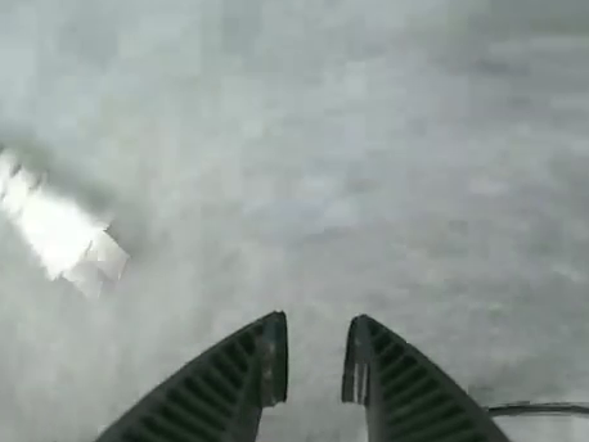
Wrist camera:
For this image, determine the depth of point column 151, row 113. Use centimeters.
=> Around 19.5cm.
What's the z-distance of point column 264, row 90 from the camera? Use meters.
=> Around 0.188m.
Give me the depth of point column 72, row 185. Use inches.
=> Around 8.2in.
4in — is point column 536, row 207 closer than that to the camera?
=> No.
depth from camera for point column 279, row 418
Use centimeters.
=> Around 25.0cm.
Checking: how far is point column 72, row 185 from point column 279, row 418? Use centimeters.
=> Around 12.7cm.
